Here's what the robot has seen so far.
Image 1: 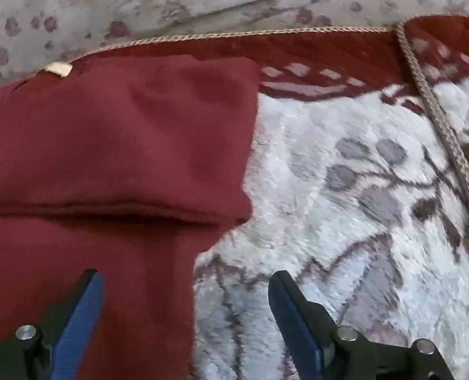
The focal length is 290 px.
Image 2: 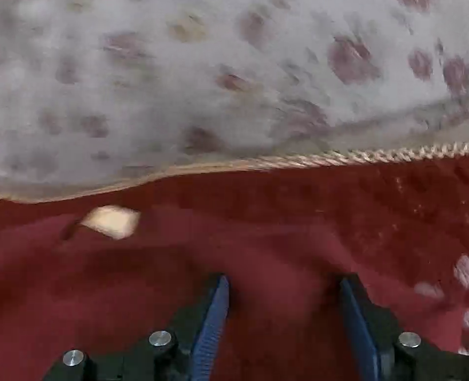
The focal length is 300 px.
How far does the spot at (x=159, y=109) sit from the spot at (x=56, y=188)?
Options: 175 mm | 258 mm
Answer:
175 mm
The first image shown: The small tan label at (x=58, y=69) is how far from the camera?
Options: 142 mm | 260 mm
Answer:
260 mm
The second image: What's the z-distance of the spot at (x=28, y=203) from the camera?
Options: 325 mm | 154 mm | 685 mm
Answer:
325 mm
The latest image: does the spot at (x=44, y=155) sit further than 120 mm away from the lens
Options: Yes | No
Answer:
Yes
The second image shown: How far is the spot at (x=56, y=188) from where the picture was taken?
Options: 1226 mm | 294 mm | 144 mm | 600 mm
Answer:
294 mm
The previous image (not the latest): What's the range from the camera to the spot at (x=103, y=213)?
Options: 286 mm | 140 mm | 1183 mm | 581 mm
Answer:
140 mm
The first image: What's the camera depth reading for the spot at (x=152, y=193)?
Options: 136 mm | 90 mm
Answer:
136 mm
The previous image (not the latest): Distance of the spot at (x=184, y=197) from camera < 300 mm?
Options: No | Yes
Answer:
Yes
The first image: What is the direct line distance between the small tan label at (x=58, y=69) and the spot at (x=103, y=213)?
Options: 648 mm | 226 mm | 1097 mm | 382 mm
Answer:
226 mm
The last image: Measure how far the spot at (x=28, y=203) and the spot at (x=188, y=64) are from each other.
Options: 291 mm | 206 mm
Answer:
291 mm
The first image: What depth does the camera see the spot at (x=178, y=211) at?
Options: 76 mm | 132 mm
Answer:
132 mm
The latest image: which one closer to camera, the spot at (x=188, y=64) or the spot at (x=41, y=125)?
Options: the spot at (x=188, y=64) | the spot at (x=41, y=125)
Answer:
the spot at (x=188, y=64)
